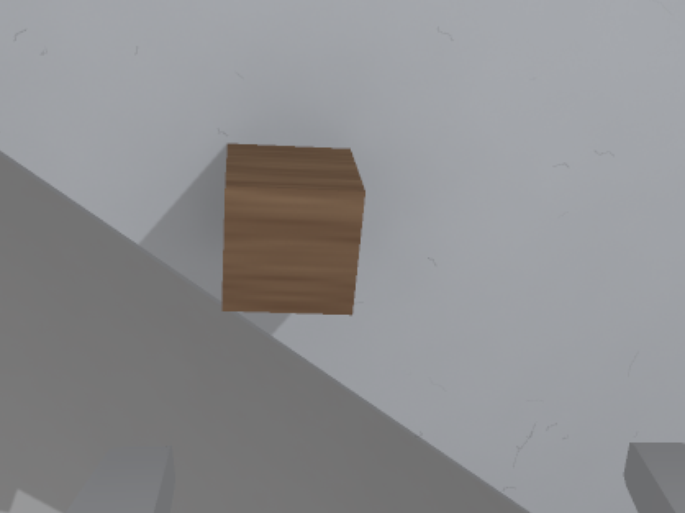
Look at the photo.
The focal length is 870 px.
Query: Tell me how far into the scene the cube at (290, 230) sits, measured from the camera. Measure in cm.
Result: 19.8cm
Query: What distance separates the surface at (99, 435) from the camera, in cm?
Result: 46.6cm
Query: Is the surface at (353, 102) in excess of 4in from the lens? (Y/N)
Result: Y
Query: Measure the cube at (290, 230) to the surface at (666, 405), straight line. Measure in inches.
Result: 5.5in
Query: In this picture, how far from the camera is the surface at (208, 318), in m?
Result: 0.677m
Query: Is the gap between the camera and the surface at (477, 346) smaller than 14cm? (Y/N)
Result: N
